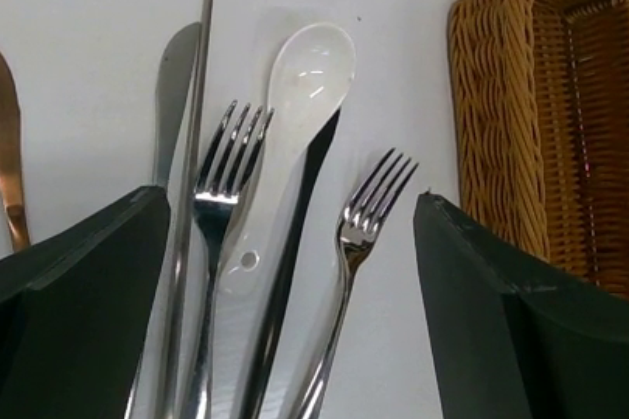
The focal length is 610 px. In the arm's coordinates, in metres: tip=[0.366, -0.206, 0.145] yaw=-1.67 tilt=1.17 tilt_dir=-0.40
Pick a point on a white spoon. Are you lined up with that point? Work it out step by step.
White spoon: pixel (316, 61)
Spot straight below the gripper: (118, 224)
Offset right in the picture ≈ 0.086 m
Offset up in the picture ≈ 0.082 m
Picture right, in the arm's axes = (cos(yaw), sin(yaw)) = (cos(-1.67), sin(-1.67)) = (-0.099, -0.995)
Picture up, in the arm's axes = (-sin(yaw), cos(yaw)) = (0.995, -0.099)
Move = offset right · picture right + offset up · picture up = 0.086 · (-0.099, -0.995) + 0.082 · (0.995, -0.099) = (0.073, -0.094) m
Target = tip + move = (0.366, -0.206) + (0.073, -0.094) = (0.439, -0.300) m
Distance to move = √(0.073² + (-0.094)²) = 0.119 m
Lined up (within 0.02 m)? 0.119 ≥ 0.02, so no
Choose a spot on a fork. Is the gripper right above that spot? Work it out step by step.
Fork: pixel (367, 208)
Spot straight below the gripper: (118, 224)
Offset right in the picture ≈ 0.132 m
Offset up in the picture ≈ 0.012 m
Picture right, in the arm's axes = (cos(yaw), sin(yaw)) = (cos(-1.67), sin(-1.67)) = (-0.099, -0.995)
Picture up, in the arm's axes = (-sin(yaw), cos(yaw)) = (0.995, -0.099)
Move = offset right · picture right + offset up · picture up = 0.132 · (-0.099, -0.995) + 0.012 · (0.995, -0.099) = (-0.001, -0.133) m
Target = tip + move = (0.366, -0.206) + (-0.001, -0.133) = (0.365, -0.339) m
Distance to move = √((-0.001)² + (-0.133)²) = 0.133 m
Lined up (within 0.02 m)? 0.133 ≥ 0.02, so no
